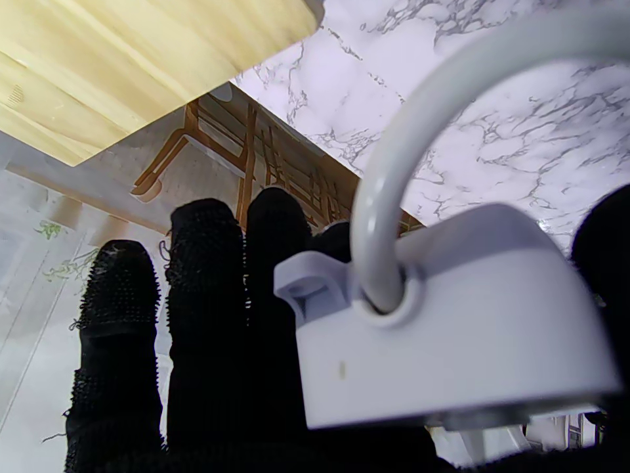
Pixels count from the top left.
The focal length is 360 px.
Compare the depth of the spot at 156,128 and the spot at 190,215. Which is farther? Reply in plain English.
Answer:
The spot at 156,128 is the more distant one.
Distance of the spot at 89,152 from the lens? A rough figure will do. Reply in plain English.
Answer:
24 cm from the camera.
How do the spot at 371,128 and the spot at 365,408 compare, which is closer to the camera? Reply in plain English.
Answer:
That would be the spot at 365,408.
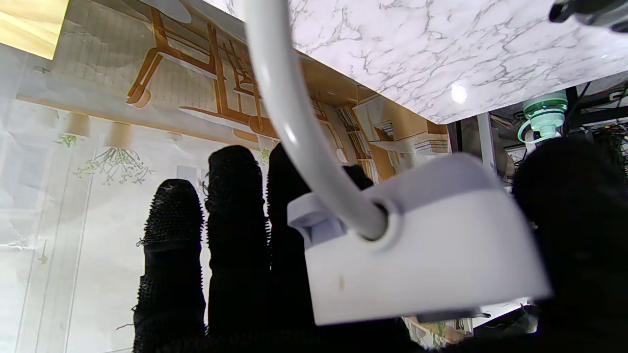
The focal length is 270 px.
Compare the depth of the spot at 106,198 and the spot at 459,55. Which is farther? Reply in plain English.
Answer:
The spot at 459,55 is the more distant one.
Distance of the spot at 535,64 from the lens? A rough figure will do. Reply in plain English.
Answer:
54 cm from the camera.
